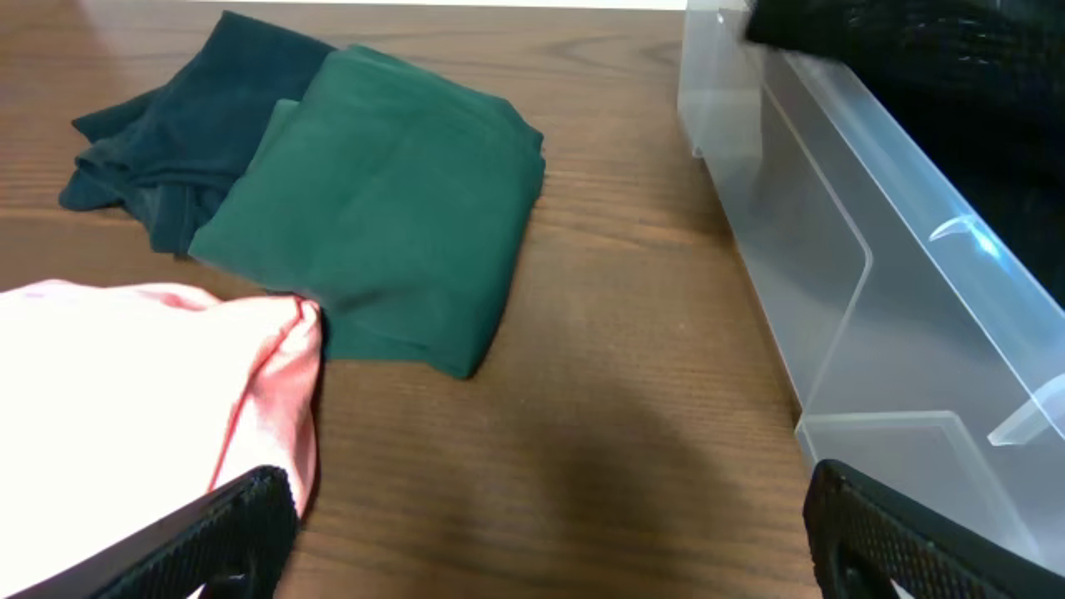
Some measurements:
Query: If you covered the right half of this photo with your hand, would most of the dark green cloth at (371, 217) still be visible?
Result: yes
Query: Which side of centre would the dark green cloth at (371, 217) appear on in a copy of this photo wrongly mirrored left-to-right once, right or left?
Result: right
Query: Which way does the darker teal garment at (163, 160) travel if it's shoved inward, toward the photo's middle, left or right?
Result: right
